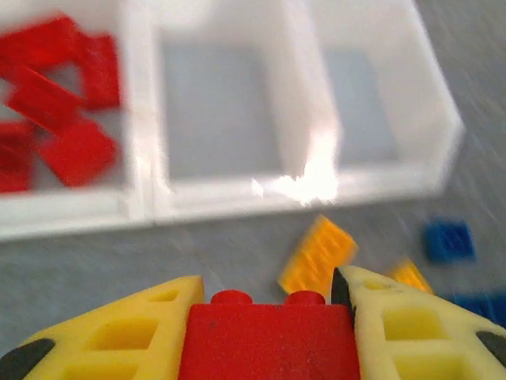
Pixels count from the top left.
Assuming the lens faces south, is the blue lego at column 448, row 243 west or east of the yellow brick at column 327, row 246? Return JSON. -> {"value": "west"}
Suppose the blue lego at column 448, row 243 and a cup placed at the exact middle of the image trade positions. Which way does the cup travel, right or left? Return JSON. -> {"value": "right"}
